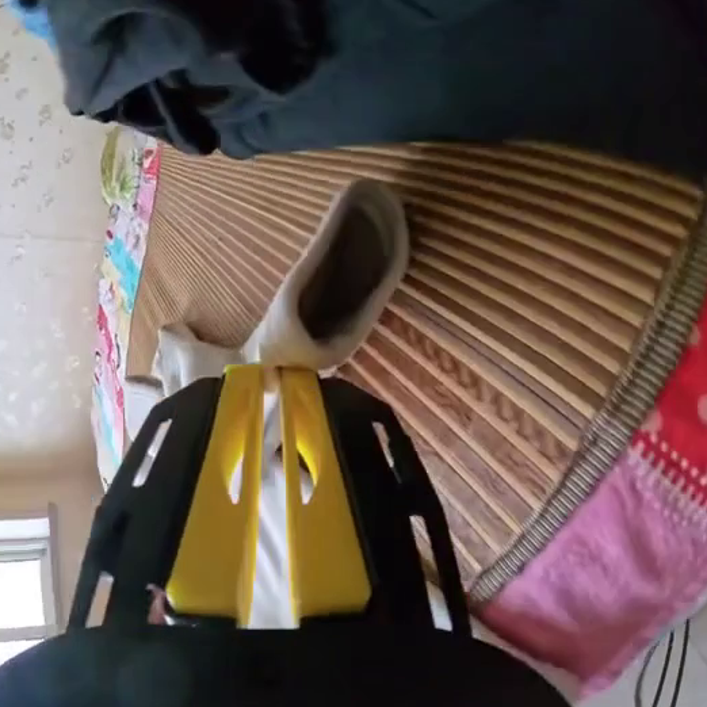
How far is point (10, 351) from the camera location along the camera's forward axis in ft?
4.360

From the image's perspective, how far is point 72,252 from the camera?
1.352m

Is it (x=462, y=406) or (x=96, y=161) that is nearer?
(x=462, y=406)

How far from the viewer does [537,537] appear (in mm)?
140

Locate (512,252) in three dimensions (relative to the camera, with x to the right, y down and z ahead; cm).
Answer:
(7.1, -4.4, 16.1)

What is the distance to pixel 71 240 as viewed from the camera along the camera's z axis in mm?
1326

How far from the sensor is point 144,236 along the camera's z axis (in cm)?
90.6

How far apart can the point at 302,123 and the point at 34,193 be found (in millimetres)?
1640

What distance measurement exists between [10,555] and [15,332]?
1321mm

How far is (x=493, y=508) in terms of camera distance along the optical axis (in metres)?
0.157

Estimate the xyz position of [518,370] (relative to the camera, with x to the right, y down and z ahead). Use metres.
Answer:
(0.069, 0.006, 0.155)

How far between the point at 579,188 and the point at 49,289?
6.274ft

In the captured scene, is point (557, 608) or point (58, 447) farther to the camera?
point (58, 447)

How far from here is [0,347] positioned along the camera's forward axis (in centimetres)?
128.9

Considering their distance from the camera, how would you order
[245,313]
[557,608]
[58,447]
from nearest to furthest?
[557,608] < [245,313] < [58,447]

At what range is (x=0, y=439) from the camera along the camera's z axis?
4.760 ft

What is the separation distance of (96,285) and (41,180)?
554mm

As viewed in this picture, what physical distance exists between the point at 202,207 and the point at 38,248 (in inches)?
54.82

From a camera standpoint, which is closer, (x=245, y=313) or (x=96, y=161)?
(x=245, y=313)

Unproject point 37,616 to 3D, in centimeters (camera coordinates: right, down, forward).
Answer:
(-159.9, 141.4, 122.2)

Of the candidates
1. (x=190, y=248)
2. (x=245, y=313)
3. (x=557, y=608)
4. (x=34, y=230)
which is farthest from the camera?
(x=34, y=230)

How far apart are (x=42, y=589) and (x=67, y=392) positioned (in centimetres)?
116.1

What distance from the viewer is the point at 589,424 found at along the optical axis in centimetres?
12.9
